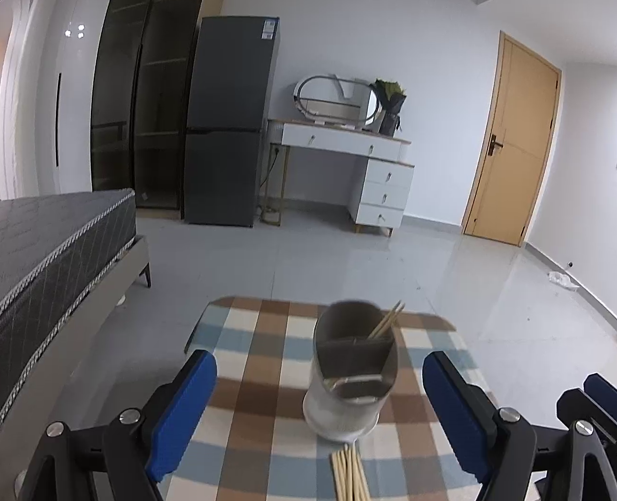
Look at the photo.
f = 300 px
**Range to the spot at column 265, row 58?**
I'd estimate 1.43 meters.

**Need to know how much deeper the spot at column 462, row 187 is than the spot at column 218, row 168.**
It's 0.69 meters farther away.

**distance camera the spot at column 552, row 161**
Around 2.21 meters.

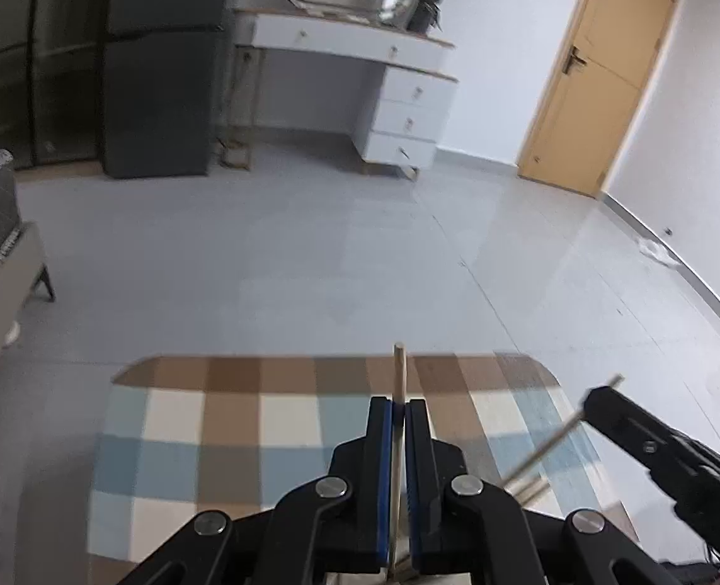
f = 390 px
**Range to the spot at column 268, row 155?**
I'd estimate 1.77 meters.

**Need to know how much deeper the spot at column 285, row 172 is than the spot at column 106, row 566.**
It's 1.45 meters farther away.

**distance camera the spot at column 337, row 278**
Around 1.15 meters.

